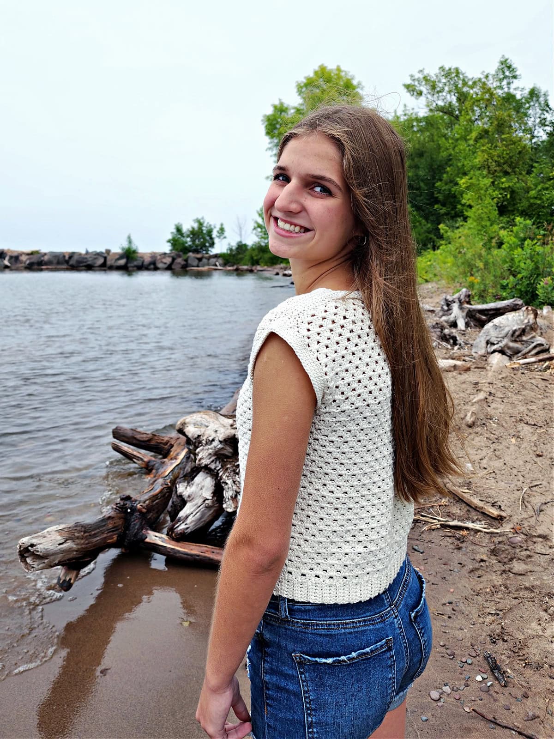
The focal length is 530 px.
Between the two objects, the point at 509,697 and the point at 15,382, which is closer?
the point at 509,697

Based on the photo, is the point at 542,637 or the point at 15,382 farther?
the point at 15,382

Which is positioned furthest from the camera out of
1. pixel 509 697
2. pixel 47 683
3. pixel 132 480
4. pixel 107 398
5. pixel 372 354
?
pixel 107 398

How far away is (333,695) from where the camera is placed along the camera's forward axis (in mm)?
1146

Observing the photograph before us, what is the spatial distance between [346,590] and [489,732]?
1640 millimetres

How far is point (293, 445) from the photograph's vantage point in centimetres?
105

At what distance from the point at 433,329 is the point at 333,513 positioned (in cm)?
827

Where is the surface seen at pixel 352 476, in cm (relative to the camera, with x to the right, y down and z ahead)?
(17, 24, 119)

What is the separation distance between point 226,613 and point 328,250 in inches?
34.4

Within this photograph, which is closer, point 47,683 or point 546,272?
point 47,683

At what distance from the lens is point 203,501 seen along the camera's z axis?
3.95 metres

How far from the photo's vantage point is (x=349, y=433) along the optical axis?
3.79ft

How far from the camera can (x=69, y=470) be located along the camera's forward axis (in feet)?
19.1

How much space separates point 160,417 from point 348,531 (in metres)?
6.94

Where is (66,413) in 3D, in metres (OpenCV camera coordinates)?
(-3.15, 0.66, 7.93)

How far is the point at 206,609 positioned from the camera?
3383mm

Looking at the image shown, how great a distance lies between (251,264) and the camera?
65938 mm

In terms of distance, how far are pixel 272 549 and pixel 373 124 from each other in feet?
3.37

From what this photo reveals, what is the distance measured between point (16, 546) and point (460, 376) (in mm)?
4848

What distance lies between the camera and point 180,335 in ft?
52.4

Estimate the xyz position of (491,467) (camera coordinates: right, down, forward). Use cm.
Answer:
(173, 79, 427)

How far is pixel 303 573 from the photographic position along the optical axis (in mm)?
1193

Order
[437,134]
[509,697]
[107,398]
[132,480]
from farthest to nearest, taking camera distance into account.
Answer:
1. [437,134]
2. [107,398]
3. [132,480]
4. [509,697]
